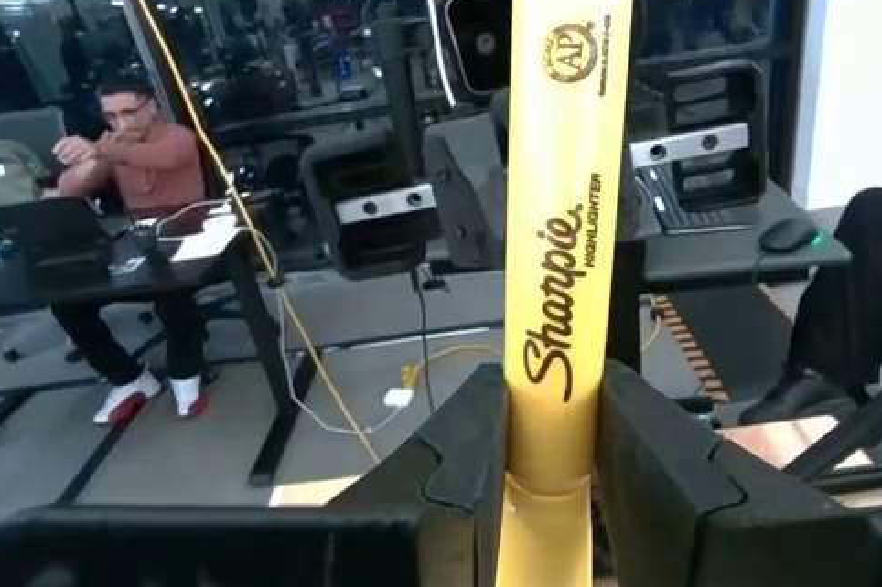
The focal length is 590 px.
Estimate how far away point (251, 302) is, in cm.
197.0
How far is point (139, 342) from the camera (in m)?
2.662
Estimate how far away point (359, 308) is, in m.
2.875
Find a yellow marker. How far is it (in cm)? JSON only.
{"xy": [564, 222], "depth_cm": 8.4}
